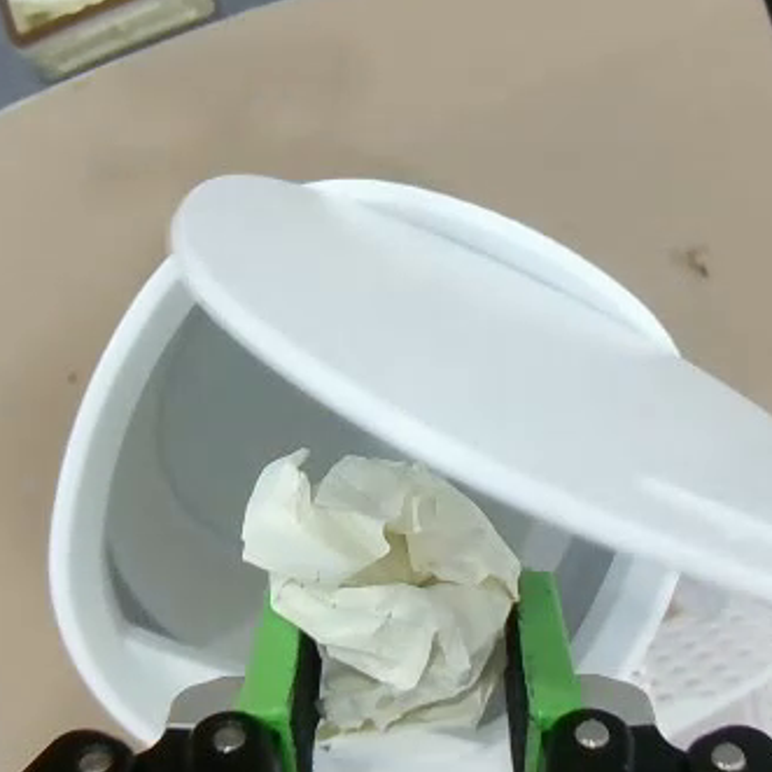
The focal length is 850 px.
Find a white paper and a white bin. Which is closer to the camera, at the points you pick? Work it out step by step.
White paper: pixel (388, 563), depth ≈ 12.9 cm
White bin: pixel (185, 413), depth ≈ 29.2 cm
Comparison: 12.9 < 29.2
Answer: white paper
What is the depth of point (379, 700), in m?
0.133
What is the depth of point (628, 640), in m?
0.186
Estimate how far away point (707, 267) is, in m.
0.323
